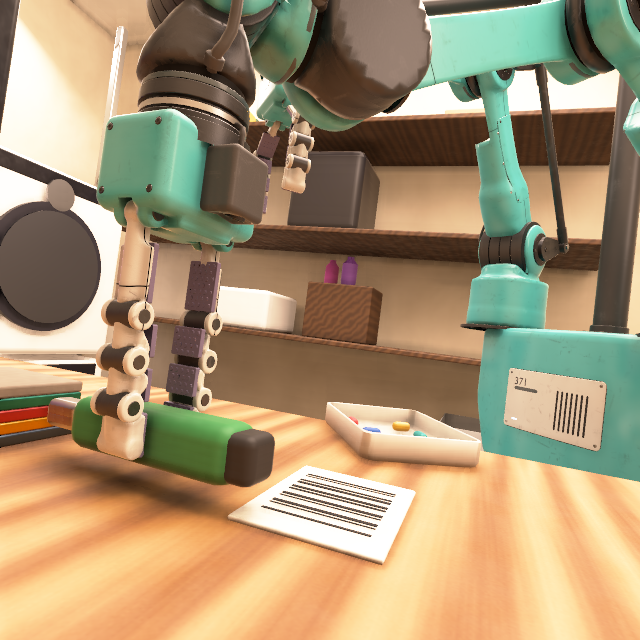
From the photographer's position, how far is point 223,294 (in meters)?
2.07

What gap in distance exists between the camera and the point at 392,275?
2242 mm

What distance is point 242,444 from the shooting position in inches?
8.85

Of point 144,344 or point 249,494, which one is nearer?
point 144,344

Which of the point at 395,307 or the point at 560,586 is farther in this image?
the point at 395,307

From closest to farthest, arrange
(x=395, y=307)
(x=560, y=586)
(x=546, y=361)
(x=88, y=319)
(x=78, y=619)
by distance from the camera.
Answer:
(x=78, y=619) → (x=560, y=586) → (x=546, y=361) → (x=88, y=319) → (x=395, y=307)

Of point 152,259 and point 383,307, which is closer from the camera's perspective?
point 152,259

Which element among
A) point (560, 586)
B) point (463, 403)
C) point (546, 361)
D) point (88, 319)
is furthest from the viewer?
point (463, 403)

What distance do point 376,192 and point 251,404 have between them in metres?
1.26

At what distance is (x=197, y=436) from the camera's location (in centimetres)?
23.3

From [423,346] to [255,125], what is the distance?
126.6 cm

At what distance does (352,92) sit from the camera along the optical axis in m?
0.29

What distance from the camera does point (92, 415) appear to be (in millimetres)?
266

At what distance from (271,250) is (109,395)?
2278mm

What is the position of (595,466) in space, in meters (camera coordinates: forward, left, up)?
(0.668, -0.403, -0.214)

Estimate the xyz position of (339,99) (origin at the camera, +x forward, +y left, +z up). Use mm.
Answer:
(305, -13, 147)

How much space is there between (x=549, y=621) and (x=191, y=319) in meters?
0.23

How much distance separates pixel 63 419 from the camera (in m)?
0.29

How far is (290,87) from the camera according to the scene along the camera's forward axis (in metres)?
0.33

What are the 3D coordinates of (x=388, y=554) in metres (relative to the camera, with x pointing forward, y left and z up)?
(0.214, -0.032, -0.110)

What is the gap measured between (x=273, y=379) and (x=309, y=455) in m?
2.07

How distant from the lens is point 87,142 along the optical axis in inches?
108.61

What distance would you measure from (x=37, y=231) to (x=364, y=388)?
150.8 cm
